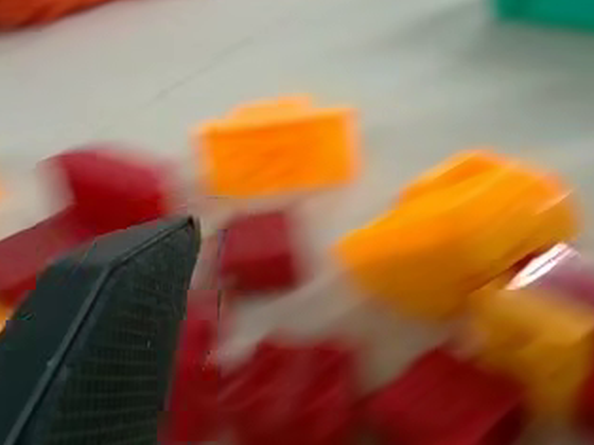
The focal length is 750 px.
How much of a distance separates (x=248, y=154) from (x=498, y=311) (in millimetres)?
149

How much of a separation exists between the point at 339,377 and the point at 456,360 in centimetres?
3.1

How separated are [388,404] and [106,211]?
147mm

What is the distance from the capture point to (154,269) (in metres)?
0.089

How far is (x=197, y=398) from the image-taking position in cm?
19.9

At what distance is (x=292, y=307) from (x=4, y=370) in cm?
18.1

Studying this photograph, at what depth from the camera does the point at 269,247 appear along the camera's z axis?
0.841 feet

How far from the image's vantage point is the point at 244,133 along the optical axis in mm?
303

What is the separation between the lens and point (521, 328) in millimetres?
181

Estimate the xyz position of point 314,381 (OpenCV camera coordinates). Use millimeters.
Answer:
(5, 40, 192)

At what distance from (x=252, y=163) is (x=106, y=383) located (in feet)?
0.785

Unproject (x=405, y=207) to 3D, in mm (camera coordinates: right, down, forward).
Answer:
(35, -5, 234)

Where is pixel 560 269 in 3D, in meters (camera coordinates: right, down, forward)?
(0.071, 0.013, 0.195)

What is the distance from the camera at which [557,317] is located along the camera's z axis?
179mm

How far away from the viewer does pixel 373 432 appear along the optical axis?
0.603ft

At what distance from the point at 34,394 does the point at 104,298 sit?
0.013m

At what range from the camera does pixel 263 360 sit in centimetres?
20.0

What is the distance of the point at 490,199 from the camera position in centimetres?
21.7
